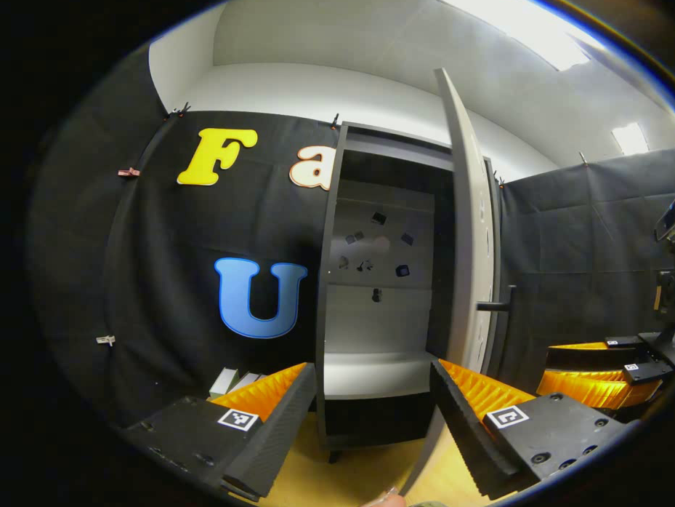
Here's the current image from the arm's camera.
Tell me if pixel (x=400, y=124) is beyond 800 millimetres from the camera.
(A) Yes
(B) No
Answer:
A
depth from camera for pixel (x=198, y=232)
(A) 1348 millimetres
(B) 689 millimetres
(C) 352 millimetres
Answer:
B
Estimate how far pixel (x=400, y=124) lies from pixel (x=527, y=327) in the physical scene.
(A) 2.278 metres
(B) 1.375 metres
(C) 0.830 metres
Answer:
B
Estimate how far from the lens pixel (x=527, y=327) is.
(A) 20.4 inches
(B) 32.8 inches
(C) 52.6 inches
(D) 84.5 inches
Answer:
B
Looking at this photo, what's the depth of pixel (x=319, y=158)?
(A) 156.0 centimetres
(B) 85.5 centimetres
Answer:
B
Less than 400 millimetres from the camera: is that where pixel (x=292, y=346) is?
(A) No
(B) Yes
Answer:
A
